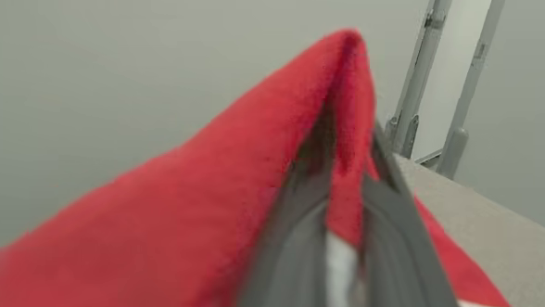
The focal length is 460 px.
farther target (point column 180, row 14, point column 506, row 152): point column 506, row 152
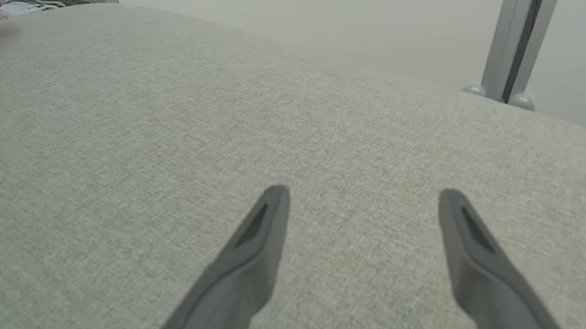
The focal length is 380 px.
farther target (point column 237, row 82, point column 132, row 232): point column 237, row 82
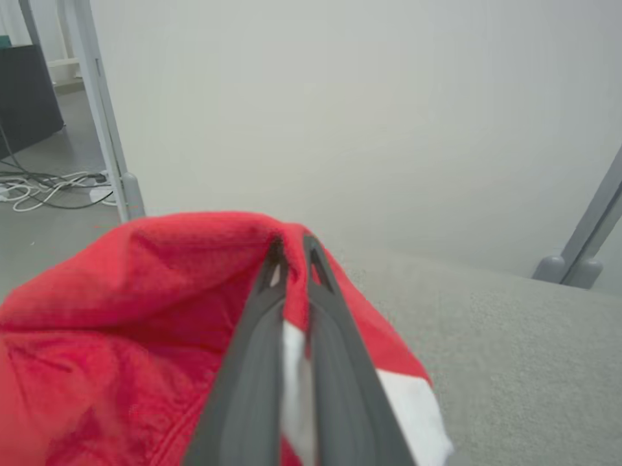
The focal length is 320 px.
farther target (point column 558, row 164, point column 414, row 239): point column 414, row 239
